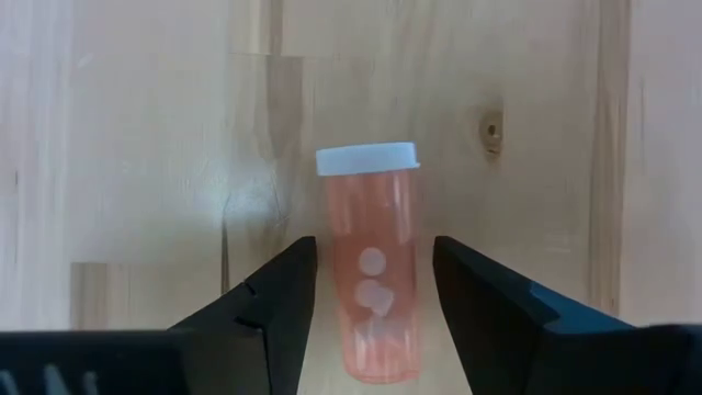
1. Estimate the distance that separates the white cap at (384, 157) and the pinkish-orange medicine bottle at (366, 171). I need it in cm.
0.7 cm
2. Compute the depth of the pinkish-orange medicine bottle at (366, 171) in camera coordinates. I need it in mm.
101 mm
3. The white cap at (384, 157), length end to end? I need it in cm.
2.9 cm
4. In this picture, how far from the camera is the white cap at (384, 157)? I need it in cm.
10.2 cm
